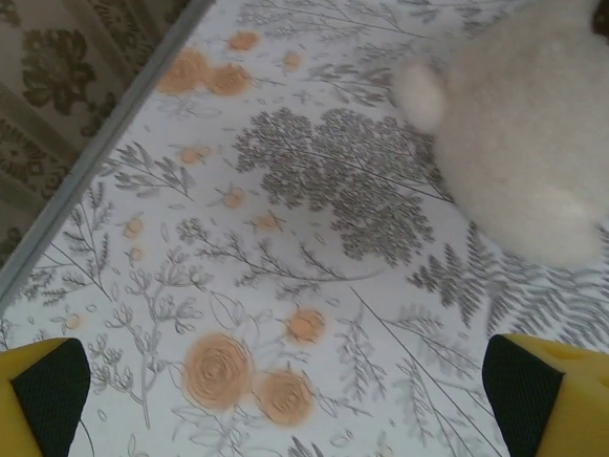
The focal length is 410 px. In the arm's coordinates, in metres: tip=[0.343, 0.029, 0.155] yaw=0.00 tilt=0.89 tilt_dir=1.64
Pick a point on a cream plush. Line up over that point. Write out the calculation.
Cream plush: at (525, 143)
Where the gripper would land: (308, 377)
Gap right in the picture ≈ 0.102 m
Gap up in the picture ≈ 0.090 m
Picture right, in the arm's axes = (cos(yaw), sin(yaw)) = (cos(0.00), sin(0.00)) = (1.000, 0.000)
Picture up, in the arm's axes = (-sin(yaw), cos(yaw)) = (0.000, 1.000)
Move = gap right · picture right + gap up · picture up = 0.102 · (1.000, 0.000) + 0.090 · (0.000, 1.000) = (0.102, 0.090) m
Target = tip + move = (0.343, 0.029) + (0.102, 0.090) = (0.445, 0.119) m
Distance to move = √(0.102² + 0.090²) = 0.136 m
Already lined up (within 0.02 m)? 0.136 ≥ 0.02, so no
